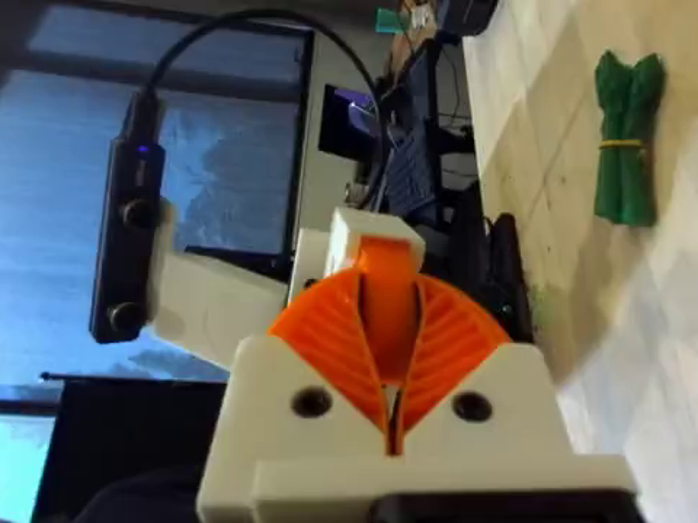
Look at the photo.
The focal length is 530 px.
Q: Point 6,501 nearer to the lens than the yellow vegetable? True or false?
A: not in this picture
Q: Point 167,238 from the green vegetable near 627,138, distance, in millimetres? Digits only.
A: 267
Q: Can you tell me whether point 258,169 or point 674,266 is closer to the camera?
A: point 674,266
